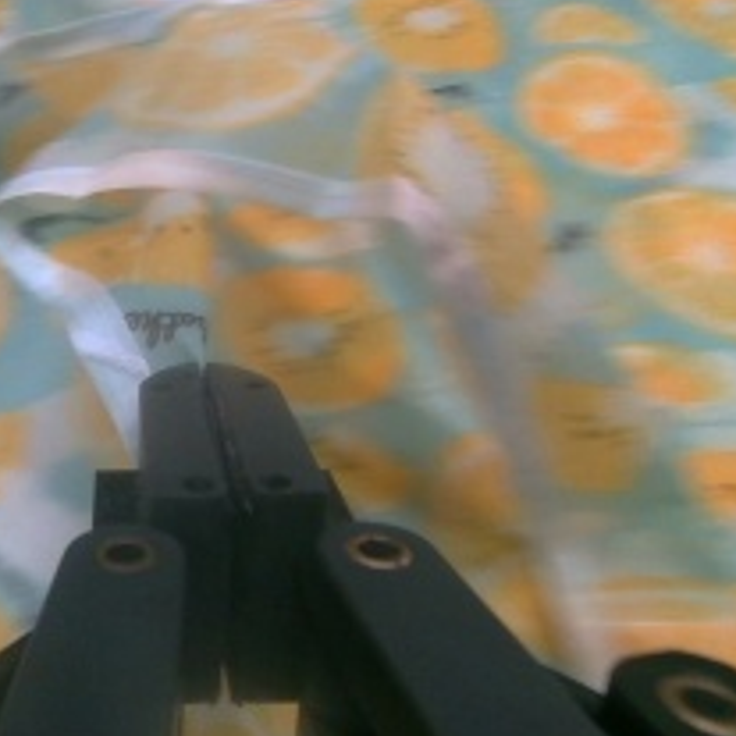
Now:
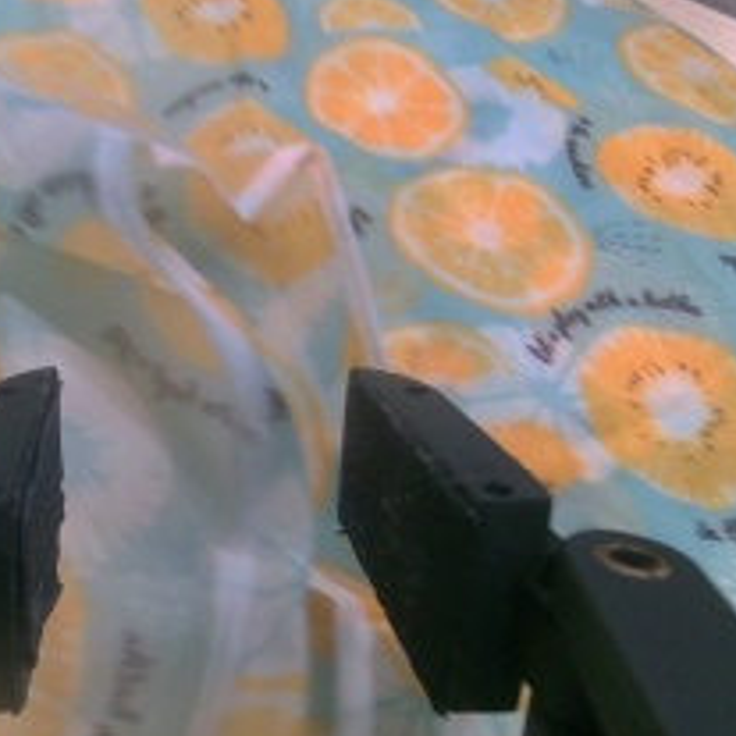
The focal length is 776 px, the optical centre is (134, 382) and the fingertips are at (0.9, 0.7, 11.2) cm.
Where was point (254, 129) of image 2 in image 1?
[462, 141]
